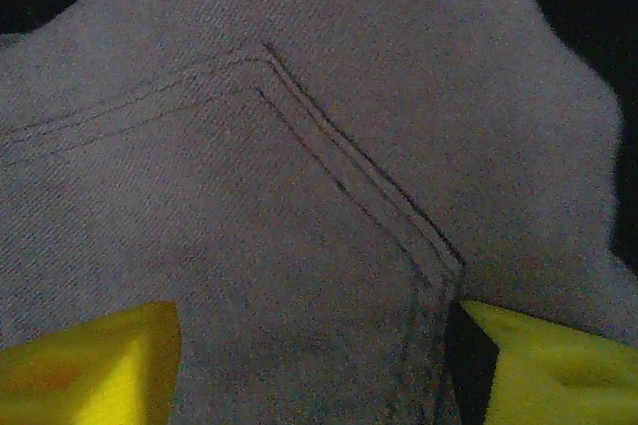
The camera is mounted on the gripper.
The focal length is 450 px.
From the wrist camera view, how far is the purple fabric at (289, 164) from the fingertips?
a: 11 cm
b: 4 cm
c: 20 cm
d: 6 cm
b
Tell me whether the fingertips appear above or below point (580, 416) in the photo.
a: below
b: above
b
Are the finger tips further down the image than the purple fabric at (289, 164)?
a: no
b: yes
b
